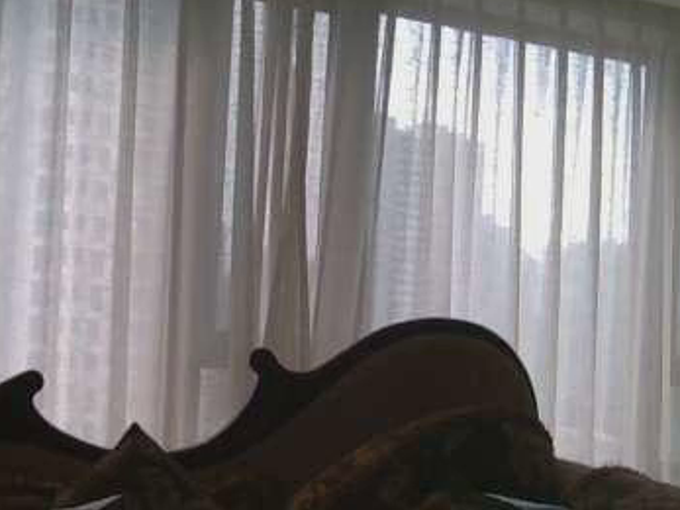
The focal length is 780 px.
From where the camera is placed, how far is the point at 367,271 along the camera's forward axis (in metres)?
2.68

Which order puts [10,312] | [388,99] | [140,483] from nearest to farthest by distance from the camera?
[140,483] < [10,312] < [388,99]

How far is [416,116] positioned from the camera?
9.187 feet

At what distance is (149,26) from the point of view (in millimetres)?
2441

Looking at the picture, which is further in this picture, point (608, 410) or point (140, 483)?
point (608, 410)

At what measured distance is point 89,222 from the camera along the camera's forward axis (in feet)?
7.59

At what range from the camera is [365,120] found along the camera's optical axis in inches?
107.18

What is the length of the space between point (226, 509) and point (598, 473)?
88.3cm

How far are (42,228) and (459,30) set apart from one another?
162.7cm

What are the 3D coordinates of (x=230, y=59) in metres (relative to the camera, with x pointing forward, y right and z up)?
(2.532, -0.360, 0.625)

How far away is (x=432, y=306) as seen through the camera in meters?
2.75

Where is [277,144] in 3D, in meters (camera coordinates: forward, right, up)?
(2.575, -0.212, 0.361)

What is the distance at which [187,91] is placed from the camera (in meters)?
2.47

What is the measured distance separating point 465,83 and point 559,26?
1.544 ft

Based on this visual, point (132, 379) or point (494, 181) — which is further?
point (494, 181)

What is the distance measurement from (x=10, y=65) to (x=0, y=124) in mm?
179

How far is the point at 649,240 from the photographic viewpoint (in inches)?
124.15

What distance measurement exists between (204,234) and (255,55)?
0.61 m

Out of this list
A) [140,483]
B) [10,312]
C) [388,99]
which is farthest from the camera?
[388,99]

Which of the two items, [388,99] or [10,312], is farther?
[388,99]

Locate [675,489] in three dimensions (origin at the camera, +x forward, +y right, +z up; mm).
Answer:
(1671, 712, -501)

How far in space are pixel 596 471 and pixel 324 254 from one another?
1142mm

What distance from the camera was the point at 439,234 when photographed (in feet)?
9.19
